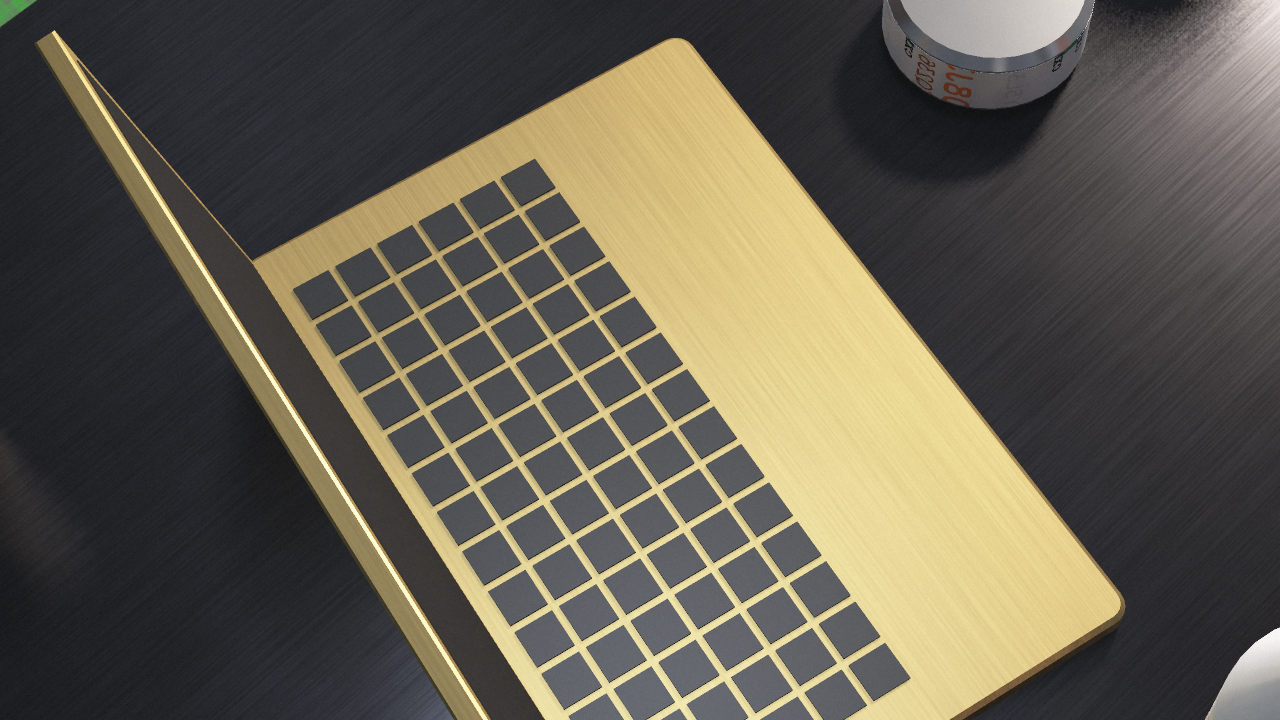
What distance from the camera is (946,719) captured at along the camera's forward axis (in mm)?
866

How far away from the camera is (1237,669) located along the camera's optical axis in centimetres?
68.5

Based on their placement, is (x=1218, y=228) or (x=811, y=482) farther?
(x=1218, y=228)

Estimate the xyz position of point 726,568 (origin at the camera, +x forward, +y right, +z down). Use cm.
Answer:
(89.5, 3.2, 7.7)

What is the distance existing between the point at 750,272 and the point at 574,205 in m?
0.077

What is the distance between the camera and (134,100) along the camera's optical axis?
101.5 centimetres

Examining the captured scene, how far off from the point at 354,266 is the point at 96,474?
0.128m

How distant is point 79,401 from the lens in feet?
3.116

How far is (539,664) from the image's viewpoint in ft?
2.885

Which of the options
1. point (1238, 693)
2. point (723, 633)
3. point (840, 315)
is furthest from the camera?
point (840, 315)

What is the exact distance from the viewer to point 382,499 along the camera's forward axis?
0.814 metres

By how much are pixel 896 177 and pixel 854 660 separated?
0.214m

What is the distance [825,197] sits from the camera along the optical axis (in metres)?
0.983

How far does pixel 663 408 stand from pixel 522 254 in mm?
88

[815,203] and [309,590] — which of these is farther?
[815,203]

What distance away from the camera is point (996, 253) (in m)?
0.969

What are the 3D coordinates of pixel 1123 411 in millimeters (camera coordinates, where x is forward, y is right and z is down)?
(934, 186, 20)
